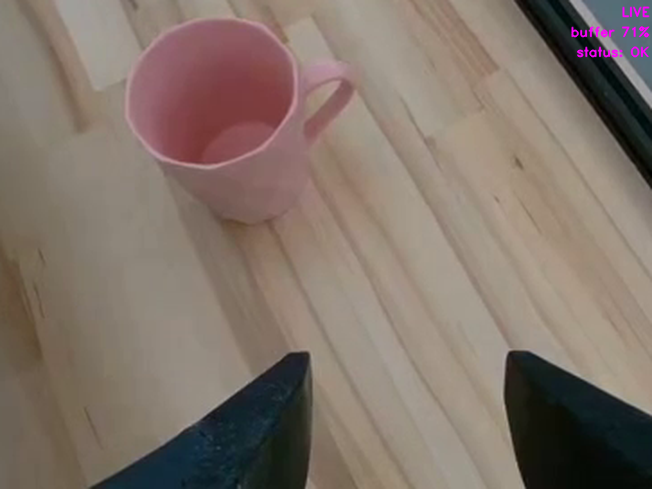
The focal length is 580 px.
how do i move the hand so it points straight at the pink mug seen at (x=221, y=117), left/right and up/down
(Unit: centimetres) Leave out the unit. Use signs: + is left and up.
9.7, 2.0
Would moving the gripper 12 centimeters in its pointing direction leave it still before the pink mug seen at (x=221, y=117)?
Yes.
